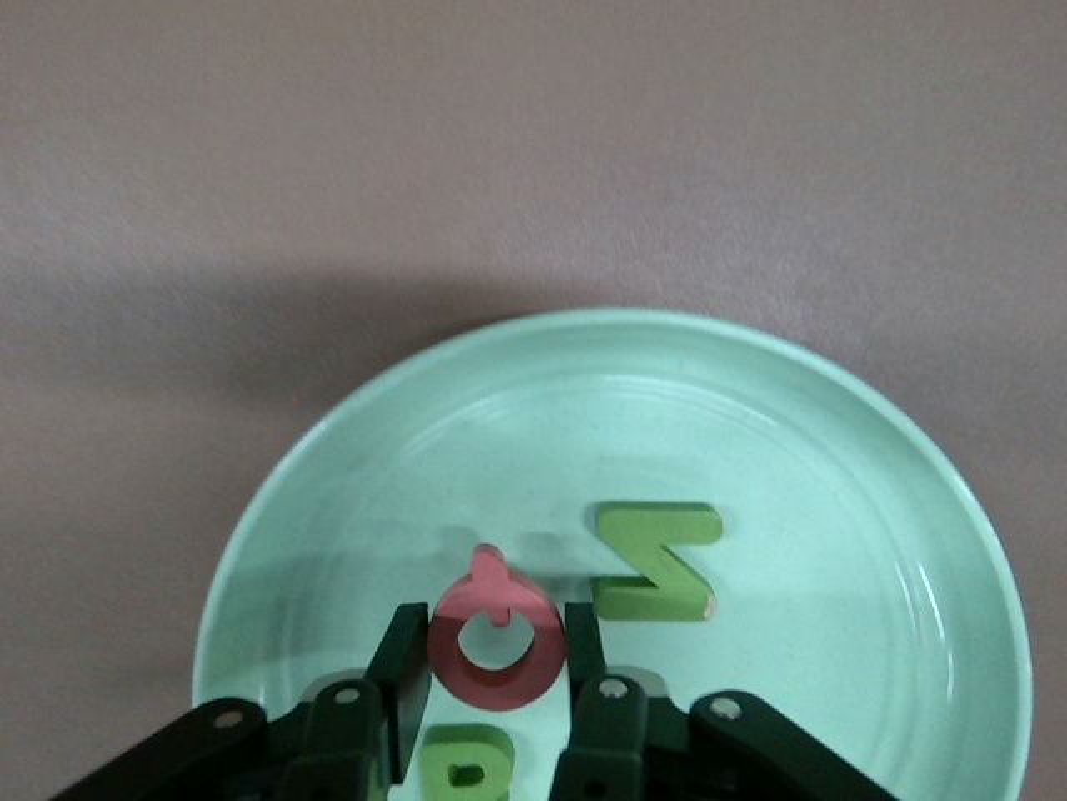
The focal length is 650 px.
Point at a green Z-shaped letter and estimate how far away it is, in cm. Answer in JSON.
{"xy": [672, 591], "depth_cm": 16.6}
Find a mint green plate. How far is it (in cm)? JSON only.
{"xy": [869, 616], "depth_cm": 16.8}
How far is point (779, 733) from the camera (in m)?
0.10
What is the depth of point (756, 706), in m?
0.11
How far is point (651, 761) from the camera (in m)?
0.10
